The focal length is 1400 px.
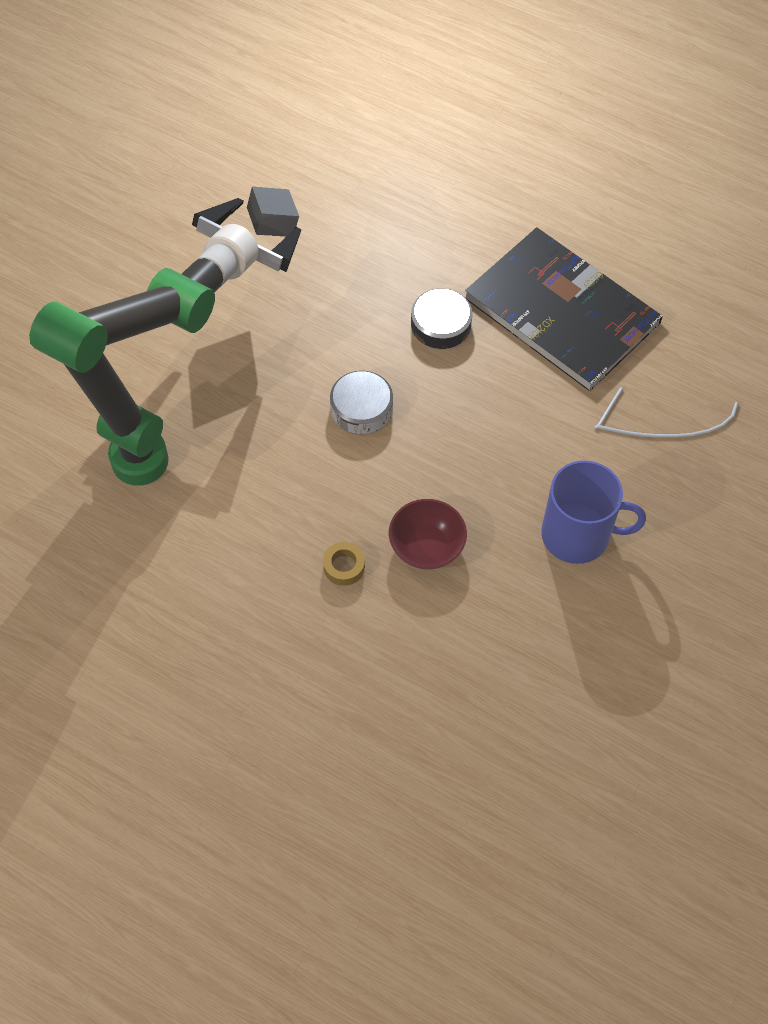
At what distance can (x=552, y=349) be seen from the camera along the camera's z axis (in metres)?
1.931

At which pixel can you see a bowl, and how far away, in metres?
(427,533), 1.811 metres

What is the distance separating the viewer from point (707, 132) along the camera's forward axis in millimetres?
2147

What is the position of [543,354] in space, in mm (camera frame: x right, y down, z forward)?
(222, -219, 1946)

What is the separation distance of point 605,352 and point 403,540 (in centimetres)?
40.1

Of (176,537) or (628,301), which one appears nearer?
(176,537)

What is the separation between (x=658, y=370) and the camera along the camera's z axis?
193.8 centimetres

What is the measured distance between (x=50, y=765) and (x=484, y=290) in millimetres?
876

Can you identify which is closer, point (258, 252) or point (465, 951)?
point (465, 951)

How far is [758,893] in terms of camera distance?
1.598 meters

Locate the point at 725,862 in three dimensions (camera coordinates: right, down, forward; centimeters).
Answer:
(39.4, 40.5, 161.5)

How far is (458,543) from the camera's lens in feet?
5.872

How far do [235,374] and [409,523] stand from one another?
336mm

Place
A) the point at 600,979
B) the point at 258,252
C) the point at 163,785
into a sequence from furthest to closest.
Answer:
the point at 258,252 > the point at 163,785 > the point at 600,979

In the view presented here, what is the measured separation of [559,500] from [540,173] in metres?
0.575

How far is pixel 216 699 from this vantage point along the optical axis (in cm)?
170.6

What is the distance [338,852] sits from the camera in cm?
161.8

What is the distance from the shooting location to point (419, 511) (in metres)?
1.811
